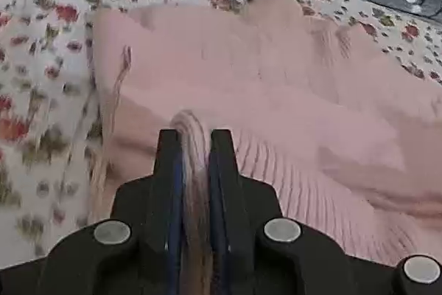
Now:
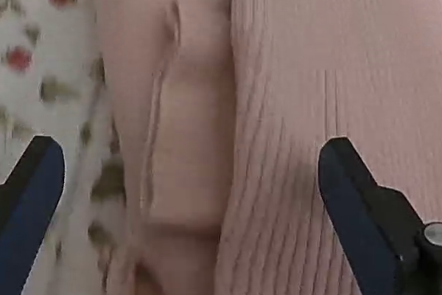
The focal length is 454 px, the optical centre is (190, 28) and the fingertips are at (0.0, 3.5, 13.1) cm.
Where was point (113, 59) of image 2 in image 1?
[101, 73]
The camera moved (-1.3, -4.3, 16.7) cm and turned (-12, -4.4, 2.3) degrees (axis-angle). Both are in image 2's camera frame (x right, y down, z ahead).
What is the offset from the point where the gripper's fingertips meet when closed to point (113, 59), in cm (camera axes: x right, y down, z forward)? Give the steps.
In image 1: (101, 73)
Lens distortion: small
Corrected for the turn = (101, 73) rotated by (12, 4.4, -2.3) degrees = (137, -20)
Shift in y = -20 - 59 = -79 px
Pixels from centre = -20 - 28 = -48 px
Depth = (focal length × move down - pixels from centre × move ahead) / shift = (454 × (-4.3) - (-48) × 16.7) / (-79) = (-1952.2 - (-801.6)) / (-79) = -1150.6 / (-79) = 14.6 cm
Right of the camera = (x - centre x) × depth / focal length = (113 - 190) × 14.6 / 454 = -2.5 cm
Down from the camera = (y - centre y) × depth / focal length = (59 - 28) × 14.6 / 454 = 1.0 cm
Offset = (right, down, depth) - fingertips = (-2.5, 1.0, 14.6) - (0.0, 3.5, 13.1) = (-2.5, -2.5, 1.5) cm
Would closing now pinch that exact spot? no
